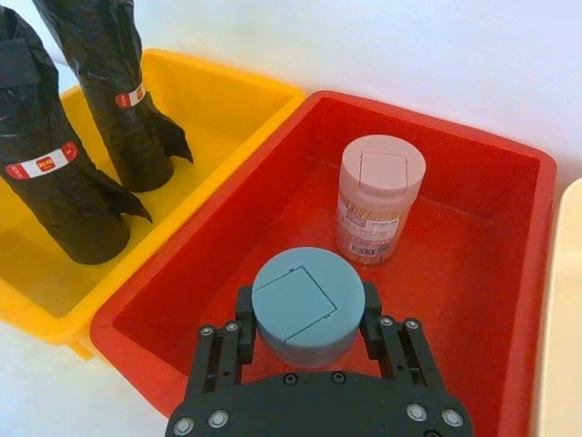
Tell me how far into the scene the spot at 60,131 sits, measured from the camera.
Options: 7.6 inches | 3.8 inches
7.6 inches
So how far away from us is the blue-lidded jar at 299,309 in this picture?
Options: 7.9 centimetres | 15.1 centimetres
15.1 centimetres
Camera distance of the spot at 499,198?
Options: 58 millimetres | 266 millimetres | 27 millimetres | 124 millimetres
266 millimetres
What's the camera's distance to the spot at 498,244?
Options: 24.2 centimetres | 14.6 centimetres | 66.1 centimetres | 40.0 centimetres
24.2 centimetres
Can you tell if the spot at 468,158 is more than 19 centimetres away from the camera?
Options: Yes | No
Yes
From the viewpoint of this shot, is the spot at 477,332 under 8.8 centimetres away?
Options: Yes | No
No
